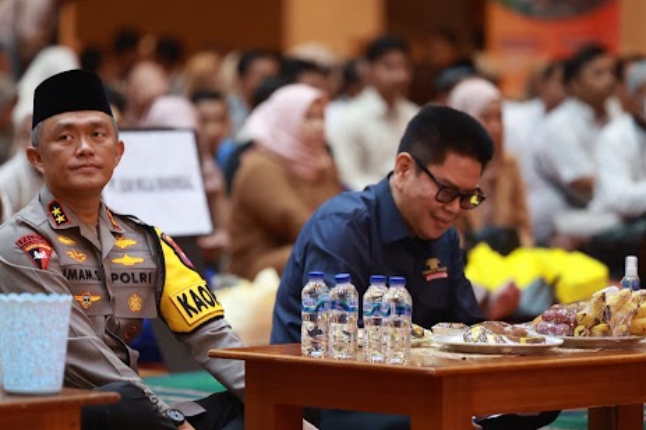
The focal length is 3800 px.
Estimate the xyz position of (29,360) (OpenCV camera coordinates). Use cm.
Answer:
(-65, 32, 845)

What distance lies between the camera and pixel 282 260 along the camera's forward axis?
1906 cm

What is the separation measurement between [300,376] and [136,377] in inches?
25.8

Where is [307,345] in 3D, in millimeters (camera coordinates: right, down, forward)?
(-41, 346, 10063)

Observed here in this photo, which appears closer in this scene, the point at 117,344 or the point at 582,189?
the point at 117,344

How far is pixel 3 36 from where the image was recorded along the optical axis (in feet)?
93.6

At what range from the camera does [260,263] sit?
19279 millimetres

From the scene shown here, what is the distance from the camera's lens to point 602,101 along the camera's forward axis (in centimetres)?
2684

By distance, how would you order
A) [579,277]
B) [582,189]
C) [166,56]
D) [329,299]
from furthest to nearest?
[166,56]
[582,189]
[579,277]
[329,299]

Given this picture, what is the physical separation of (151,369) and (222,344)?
7.19 meters

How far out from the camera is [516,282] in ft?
62.8

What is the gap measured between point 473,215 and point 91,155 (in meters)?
10.7

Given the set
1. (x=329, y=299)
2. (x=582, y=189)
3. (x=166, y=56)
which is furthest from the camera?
(x=166, y=56)

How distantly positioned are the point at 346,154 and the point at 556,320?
45.8 ft

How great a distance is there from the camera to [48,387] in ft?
27.9

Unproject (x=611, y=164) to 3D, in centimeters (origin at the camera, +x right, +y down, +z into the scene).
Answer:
(188, -33, 2476)

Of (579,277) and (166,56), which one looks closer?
(579,277)

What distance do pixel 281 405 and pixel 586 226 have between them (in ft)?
48.9

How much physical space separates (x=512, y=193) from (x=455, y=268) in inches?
359

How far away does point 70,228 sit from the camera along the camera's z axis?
10430 millimetres

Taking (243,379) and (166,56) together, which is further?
(166,56)

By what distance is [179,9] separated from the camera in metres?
45.0

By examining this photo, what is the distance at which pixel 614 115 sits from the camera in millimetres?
29277
